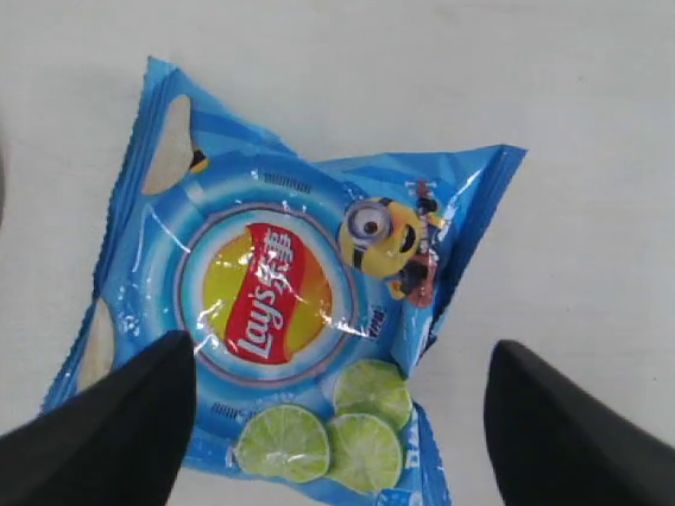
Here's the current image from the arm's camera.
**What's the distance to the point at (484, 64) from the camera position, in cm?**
22.3cm

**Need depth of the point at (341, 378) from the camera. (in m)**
0.155m

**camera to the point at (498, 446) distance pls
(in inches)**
4.4in

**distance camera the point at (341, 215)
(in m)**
0.150m

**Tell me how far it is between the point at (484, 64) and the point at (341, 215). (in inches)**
4.3in

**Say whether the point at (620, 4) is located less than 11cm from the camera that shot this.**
no

